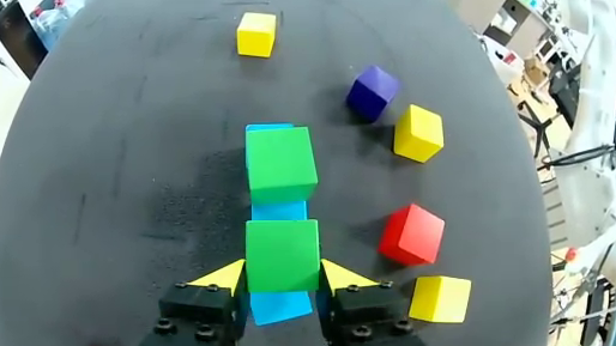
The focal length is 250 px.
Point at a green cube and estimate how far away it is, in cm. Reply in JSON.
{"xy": [283, 249], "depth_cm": 9.9}
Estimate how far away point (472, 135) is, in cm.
21.0
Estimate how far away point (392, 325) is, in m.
0.06
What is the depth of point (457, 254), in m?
0.16
